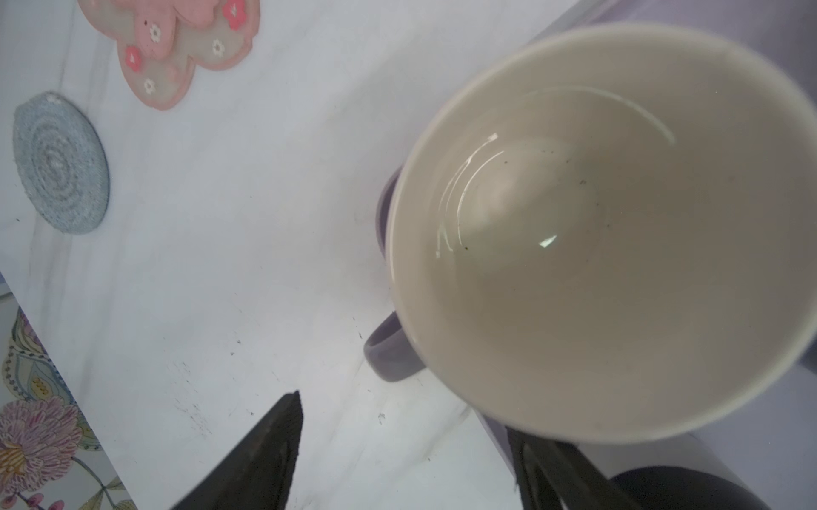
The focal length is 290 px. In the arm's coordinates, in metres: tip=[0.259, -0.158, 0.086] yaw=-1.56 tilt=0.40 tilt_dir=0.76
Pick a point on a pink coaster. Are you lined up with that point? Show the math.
Pink coaster: at (168, 34)
Going straight down, the gripper lands at: (442, 316)
Error right in the picture ≈ -0.181 m
Error up in the picture ≈ 0.163 m
Picture right, in the arm's axes = (cos(yaw), sin(yaw)) = (cos(-1.56), sin(-1.56)) = (0.011, -1.000)
Picture up, in the arm's axes = (-sin(yaw), cos(yaw)) = (1.000, 0.011)
Move = error right * picture right + error up * picture up = -0.181 * (0.011, -1.000) + 0.163 * (1.000, 0.011) = (0.161, 0.183) m
Goal = tip + move = (0.259, -0.158) + (0.161, 0.183) = (0.420, 0.025) m
Distance to move = sqrt(0.161^2 + 0.183^2) = 0.244 m
Lined up (within 0.02 m)? 0.244 >= 0.02, so no
